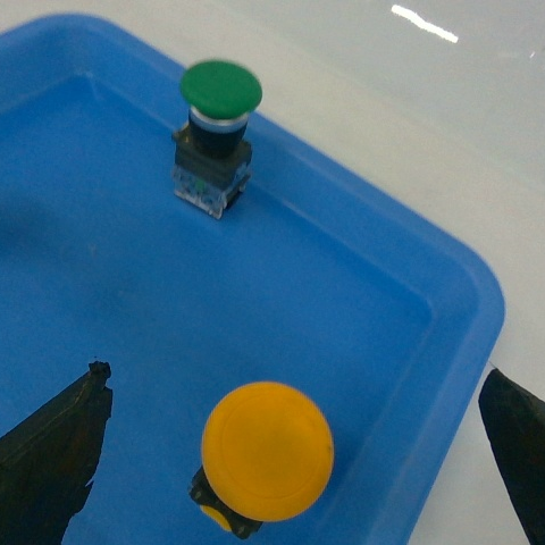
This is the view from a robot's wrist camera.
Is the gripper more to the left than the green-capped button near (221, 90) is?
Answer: No
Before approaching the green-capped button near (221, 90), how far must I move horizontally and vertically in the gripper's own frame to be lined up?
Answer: Go 1.0 in to the left and 1.7 in up.
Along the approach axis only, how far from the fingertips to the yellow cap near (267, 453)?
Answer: Something like 0.4 in.
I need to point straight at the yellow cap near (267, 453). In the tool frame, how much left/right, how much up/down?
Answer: In the tool frame, pointing the fingers straight at the yellow cap near (267, 453) calls for a shift of 0.2 in to the left and 1.4 in down.
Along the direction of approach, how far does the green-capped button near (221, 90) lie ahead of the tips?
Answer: About 5.9 in, forward only.
